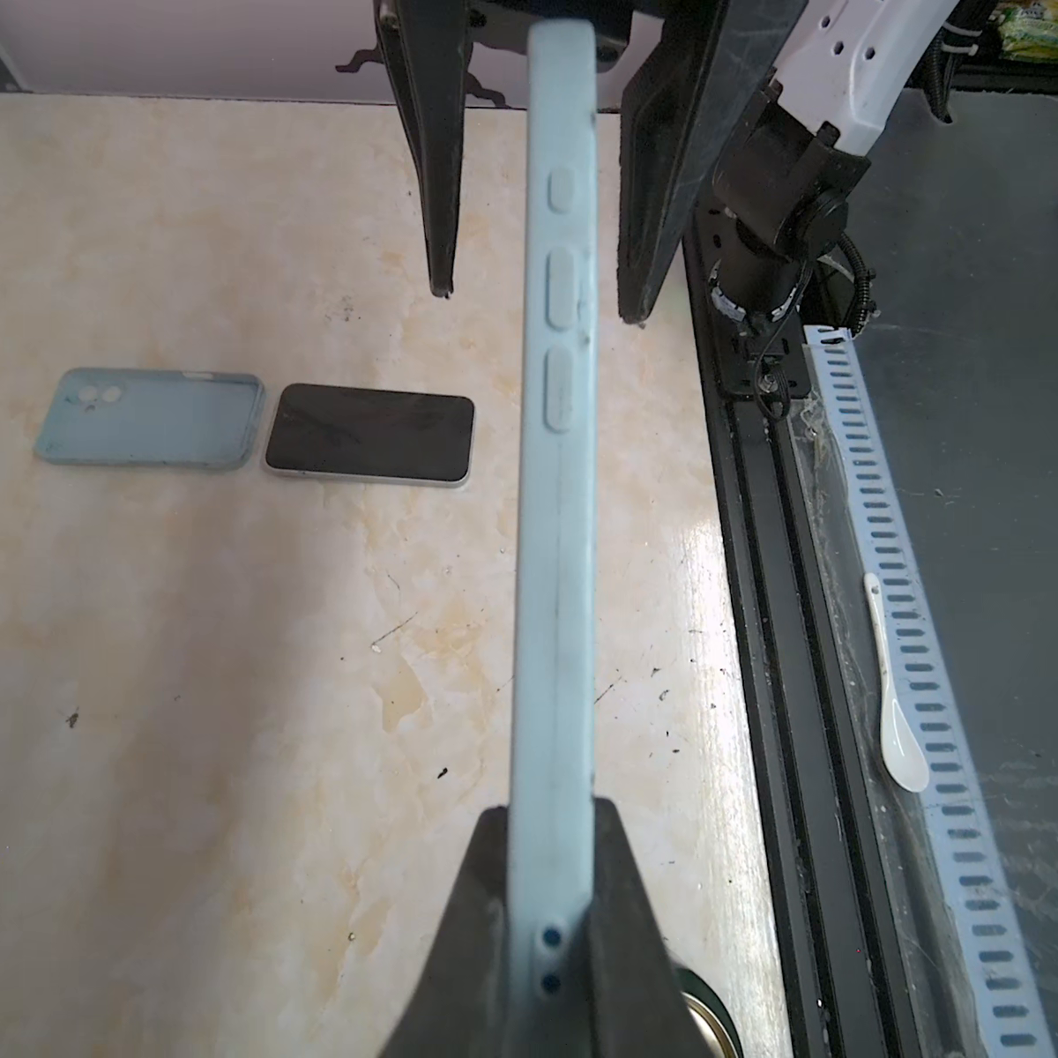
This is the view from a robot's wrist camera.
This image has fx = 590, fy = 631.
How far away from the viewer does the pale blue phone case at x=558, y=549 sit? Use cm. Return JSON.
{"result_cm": 7.7}
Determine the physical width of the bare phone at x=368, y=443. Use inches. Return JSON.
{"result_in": 2.6}
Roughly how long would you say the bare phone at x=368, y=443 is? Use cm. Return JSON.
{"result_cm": 14.7}
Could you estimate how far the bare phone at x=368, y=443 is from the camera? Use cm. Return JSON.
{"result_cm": 43.4}
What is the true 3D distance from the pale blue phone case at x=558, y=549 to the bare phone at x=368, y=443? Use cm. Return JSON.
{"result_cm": 38.2}
